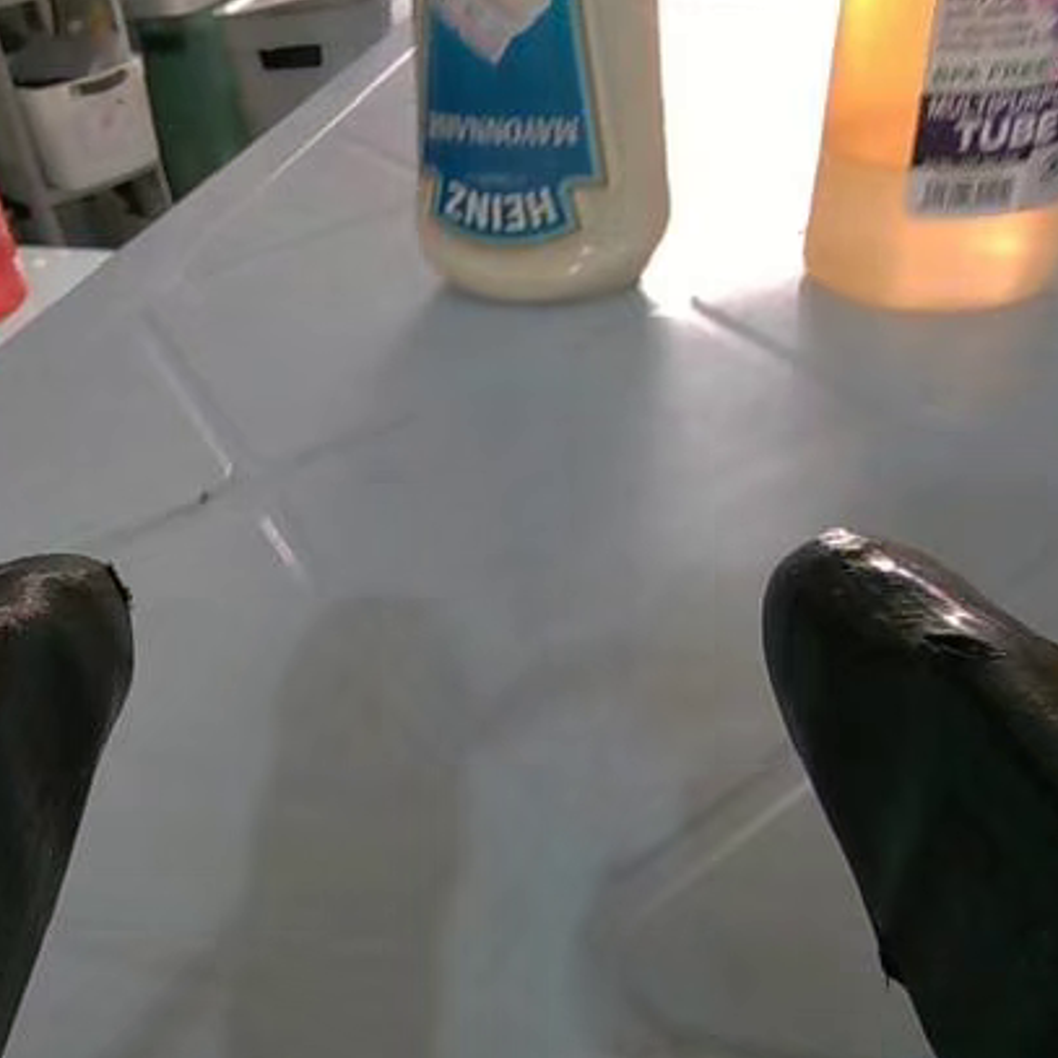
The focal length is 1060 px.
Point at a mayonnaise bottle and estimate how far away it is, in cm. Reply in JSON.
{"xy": [544, 115], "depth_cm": 22.5}
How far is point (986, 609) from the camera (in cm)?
7.9
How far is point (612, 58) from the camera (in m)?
0.218
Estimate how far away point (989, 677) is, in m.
0.070
